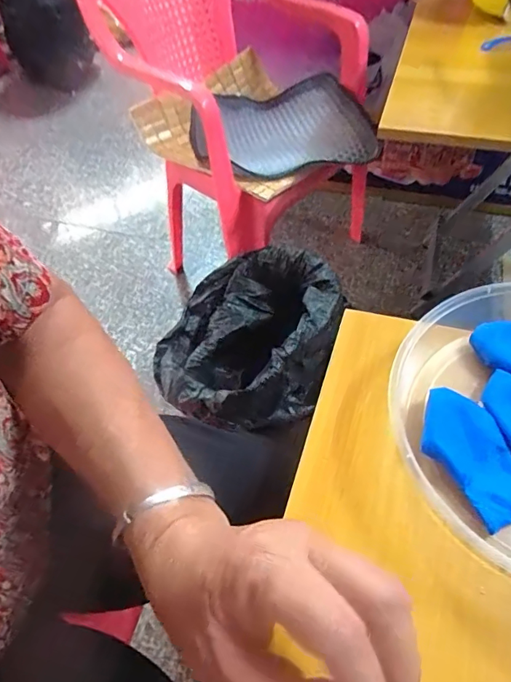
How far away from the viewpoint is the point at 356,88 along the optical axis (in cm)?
107.5

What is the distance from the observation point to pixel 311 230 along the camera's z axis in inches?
55.04

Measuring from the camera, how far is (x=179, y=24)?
1.067 m

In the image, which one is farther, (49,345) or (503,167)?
(503,167)

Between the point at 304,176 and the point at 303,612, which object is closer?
the point at 303,612

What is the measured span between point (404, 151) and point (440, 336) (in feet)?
3.623

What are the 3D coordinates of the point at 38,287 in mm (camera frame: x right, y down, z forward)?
(-132, -32, 309)

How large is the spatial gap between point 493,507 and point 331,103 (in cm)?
101.5

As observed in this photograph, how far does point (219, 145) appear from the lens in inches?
32.62

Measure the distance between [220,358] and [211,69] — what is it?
2.432ft

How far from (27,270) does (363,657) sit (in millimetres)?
273

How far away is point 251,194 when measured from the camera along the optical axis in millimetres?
868

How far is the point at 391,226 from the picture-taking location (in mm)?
1322

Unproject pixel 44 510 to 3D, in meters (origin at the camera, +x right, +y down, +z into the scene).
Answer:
(-0.154, 0.126, 0.359)

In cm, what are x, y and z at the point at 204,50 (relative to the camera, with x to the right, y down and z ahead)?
(-10.6, -64.2, 110.9)

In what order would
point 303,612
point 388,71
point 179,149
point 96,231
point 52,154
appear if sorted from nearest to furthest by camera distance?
point 303,612 < point 179,149 < point 388,71 < point 96,231 < point 52,154

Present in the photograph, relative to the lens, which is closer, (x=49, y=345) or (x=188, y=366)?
(x=49, y=345)

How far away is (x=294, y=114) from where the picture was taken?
3.595 ft

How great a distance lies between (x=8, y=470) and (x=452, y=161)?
4.217ft

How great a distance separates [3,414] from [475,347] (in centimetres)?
33.0

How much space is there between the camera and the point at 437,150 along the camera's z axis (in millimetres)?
1254

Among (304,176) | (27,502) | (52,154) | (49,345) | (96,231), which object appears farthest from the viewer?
(52,154)

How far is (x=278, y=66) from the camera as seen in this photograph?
4.287ft
